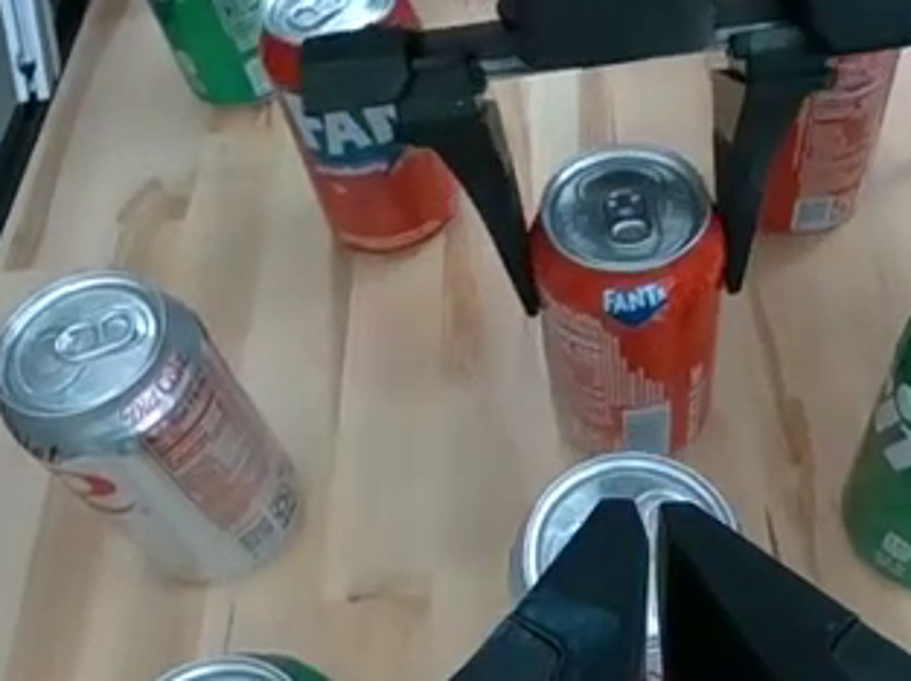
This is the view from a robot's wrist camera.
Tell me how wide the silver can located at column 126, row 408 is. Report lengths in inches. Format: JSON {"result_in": 2.4}
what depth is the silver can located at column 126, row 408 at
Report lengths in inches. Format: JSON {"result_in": 11.1}
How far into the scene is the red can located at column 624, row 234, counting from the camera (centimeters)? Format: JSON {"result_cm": 29.5}
